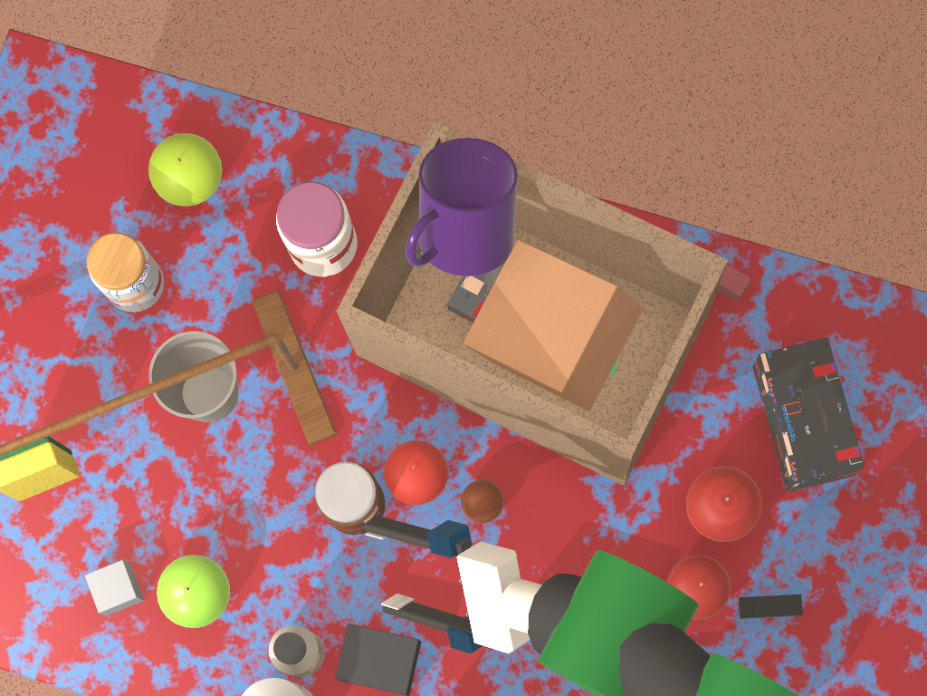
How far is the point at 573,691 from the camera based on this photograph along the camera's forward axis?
7.042ft

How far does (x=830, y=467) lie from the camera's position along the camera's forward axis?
210.5 centimetres

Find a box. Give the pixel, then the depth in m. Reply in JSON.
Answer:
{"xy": [807, 414], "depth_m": 2.115}

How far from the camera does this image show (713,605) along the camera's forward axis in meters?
2.108

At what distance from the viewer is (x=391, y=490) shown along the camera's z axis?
2.151 m

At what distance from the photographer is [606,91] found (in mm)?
2955

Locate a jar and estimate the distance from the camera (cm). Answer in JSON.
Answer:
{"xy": [316, 228], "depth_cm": 211.1}

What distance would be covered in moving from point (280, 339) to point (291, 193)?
0.503ft

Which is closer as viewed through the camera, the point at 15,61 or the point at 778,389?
the point at 778,389

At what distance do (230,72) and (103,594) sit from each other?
1.041 meters

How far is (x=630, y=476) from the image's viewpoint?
2184 mm

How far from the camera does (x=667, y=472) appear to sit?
7.162 ft

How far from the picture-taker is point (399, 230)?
205.6 centimetres

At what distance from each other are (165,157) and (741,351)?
0.611 meters

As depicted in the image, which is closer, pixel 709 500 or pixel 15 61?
pixel 709 500

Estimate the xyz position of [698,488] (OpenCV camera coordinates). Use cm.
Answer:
(22.8, 13.6, 212.3)

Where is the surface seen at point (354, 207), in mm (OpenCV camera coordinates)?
(-112, -144, 2246)

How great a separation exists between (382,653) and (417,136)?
102.2cm

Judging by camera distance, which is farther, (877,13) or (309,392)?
(877,13)
